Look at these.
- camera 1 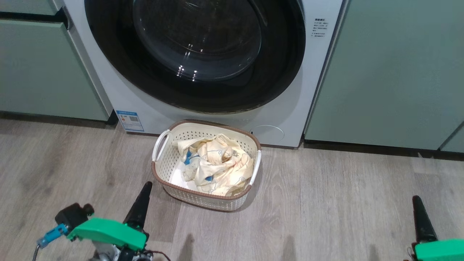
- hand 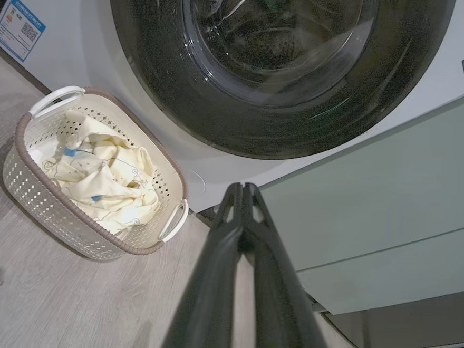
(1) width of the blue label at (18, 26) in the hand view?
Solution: 7.6 cm.
